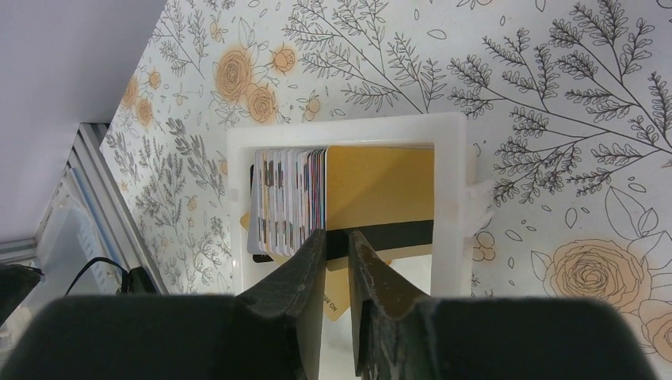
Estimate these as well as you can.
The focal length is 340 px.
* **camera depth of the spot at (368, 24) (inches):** 8
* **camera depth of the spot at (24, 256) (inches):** 22
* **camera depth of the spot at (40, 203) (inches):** 20
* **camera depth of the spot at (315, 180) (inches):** 6
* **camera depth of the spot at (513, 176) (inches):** 7
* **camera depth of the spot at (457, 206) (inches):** 5
